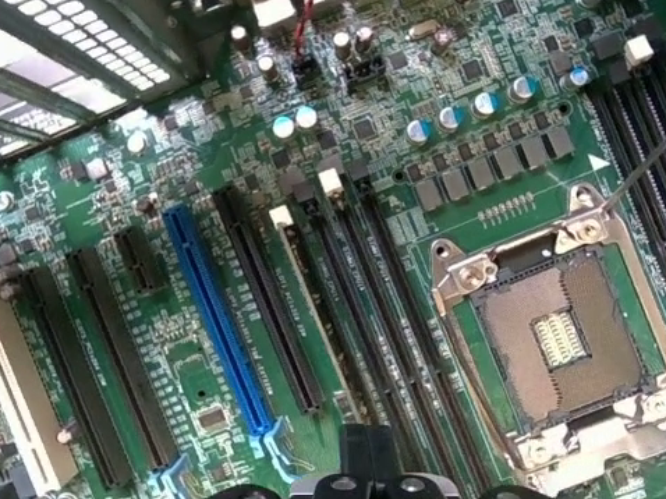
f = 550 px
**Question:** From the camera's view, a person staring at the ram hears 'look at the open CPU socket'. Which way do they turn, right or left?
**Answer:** Right.

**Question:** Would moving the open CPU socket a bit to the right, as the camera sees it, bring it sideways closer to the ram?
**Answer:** No.

